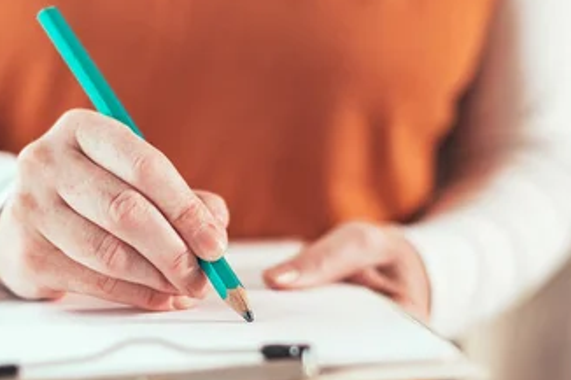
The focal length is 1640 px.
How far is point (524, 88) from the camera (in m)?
0.879
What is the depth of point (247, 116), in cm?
79.8
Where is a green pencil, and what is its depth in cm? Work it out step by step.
Position in the image: (121, 112)
Edge pixels: (44, 11), (251, 319)
Size in the image = sqrt((251 - 44)^2 + (319 - 11)^2) = 371 px
Actual size: about 16.3 cm
Distance = focal length * actual size / size in the image = 1640 * 16.3 / 371 = 72.1 cm
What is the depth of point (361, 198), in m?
0.858
